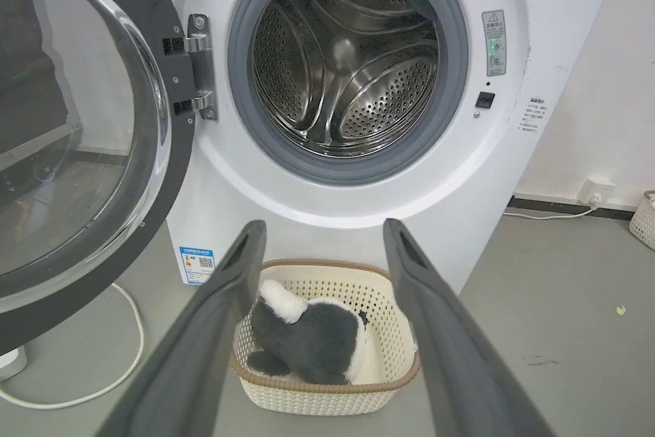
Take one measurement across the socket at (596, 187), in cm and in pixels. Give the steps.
Actual size ≈ 10.2 cm
Opposite edges: (588, 204), (602, 178)
Size in the image = √((602 − 588)² + (204 − 178)²) = 30 px
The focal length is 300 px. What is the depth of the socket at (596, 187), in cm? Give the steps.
Depth = focal length × actual size ÷ size in the image = 300 × 10.2 ÷ 30 = 102.0 cm
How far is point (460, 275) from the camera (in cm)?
59.4
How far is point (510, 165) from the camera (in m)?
0.46
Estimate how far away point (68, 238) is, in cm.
32.0
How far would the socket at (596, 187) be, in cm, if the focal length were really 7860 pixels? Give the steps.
Depth = focal length × actual size ÷ size in the image = 7860 × 10.2 ÷ 30 = 2672.4 cm
